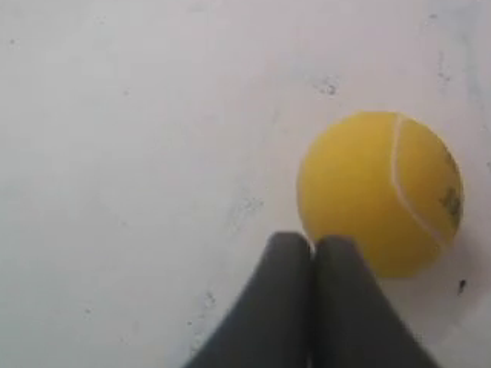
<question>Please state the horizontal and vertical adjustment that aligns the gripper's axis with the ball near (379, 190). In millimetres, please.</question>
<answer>24 right / 47 down</answer>
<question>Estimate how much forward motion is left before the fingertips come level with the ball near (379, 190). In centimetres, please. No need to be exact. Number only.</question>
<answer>12</answer>
